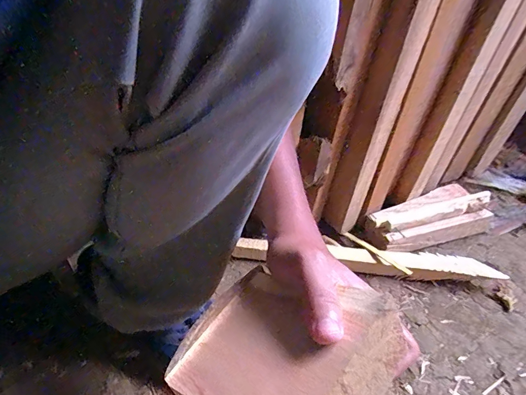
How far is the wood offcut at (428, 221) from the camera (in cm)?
63.6
